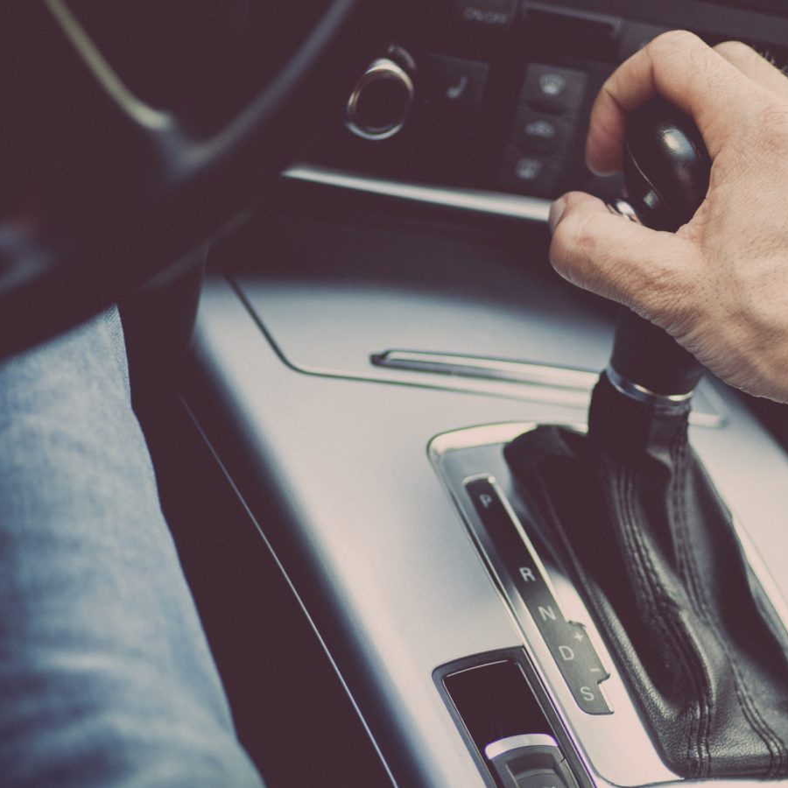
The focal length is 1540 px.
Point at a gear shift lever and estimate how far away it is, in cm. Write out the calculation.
Pixel: (674, 533)
Opposite edges: (629, 118), (719, 774)
Apparent span = sqrt((719 - 629)^2 + (774 - 118)^2) = 662 px
Actual span: about 22.7 cm
Distance = focal length * actual span / apparent span = 1540 * 22.7 / 662 = 52.8 cm
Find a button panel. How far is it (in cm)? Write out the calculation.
Pixel: (541, 601)
Opposite edges: (474, 480), (605, 713)
Apparent span = sqrt((605 - 474)^2 + (713 - 480)^2) = 267 px
Actual span: about 9.2 cm
Distance = focal length * actual span / apparent span = 1540 * 9.2 / 267 = 53.1 cm
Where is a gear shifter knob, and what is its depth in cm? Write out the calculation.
Pixel: (658, 207)
Opposite edges: (650, 396), (667, 104)
Apparent span = sqrt((667 - 650)^2 + (396 - 104)^2) = 292 px
Actual span: about 9.4 cm
Distance = focal length * actual span / apparent span = 1540 * 9.4 / 292 = 49.6 cm
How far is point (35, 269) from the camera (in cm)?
38.4
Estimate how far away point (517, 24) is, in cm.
59.4
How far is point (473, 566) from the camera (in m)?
0.53
